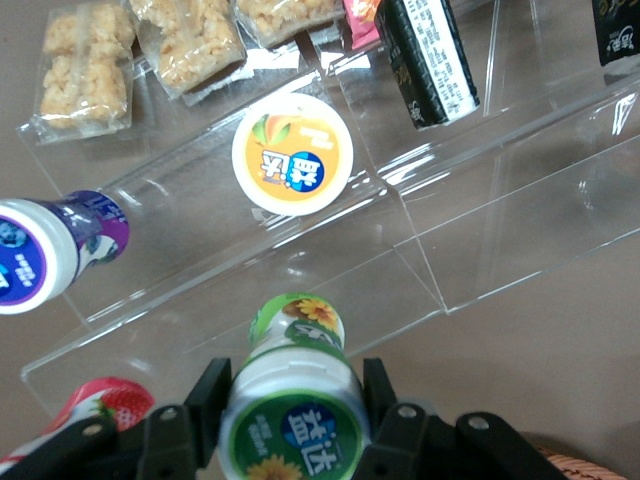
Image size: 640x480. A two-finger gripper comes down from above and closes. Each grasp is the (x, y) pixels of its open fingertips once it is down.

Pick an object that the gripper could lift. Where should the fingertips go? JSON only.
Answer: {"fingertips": [[296, 80], [296, 227]]}

